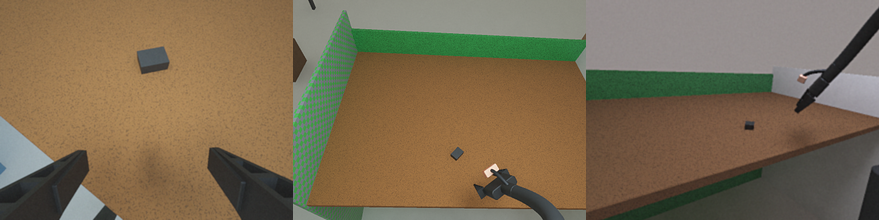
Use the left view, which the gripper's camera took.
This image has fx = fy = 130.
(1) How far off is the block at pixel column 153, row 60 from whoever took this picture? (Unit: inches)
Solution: approximately 9.9 inches
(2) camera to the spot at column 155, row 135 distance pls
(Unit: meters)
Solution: approximately 0.223 meters
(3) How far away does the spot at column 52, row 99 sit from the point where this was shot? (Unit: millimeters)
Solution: approximately 243 millimeters
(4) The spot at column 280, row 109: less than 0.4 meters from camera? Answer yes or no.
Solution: yes
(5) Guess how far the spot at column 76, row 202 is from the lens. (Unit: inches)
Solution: approximately 38.2 inches
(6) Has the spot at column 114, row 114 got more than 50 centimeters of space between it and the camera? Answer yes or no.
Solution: no
